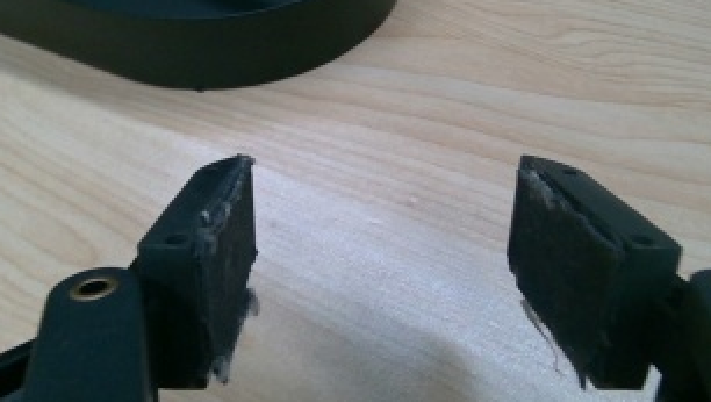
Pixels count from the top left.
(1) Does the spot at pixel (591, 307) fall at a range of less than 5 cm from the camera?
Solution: no
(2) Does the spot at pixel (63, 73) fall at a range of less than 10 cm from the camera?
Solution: no
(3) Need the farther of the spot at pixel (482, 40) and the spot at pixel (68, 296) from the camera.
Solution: The spot at pixel (482, 40) is the more distant one.
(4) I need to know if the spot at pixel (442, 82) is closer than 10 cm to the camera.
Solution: no
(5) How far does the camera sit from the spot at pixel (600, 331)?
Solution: About 7.3 cm.
